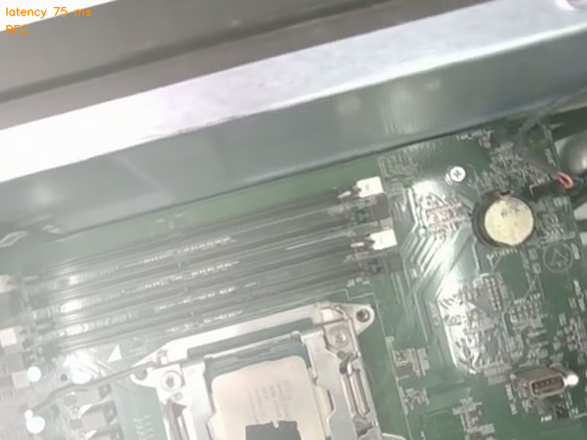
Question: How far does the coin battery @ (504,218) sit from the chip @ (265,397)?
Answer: 120 millimeters

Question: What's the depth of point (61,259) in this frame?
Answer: 205 millimeters

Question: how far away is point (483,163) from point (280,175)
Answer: 86 millimeters

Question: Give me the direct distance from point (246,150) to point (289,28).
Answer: 79 millimeters

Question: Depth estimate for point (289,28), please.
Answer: 67 millimeters

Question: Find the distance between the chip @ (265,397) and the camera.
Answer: 203 millimeters

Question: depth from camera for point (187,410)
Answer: 201 millimeters

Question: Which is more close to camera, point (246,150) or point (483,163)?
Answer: Point (246,150)

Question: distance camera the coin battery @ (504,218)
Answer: 218 millimeters

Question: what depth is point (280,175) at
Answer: 206 millimeters

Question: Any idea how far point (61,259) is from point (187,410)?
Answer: 80 millimeters

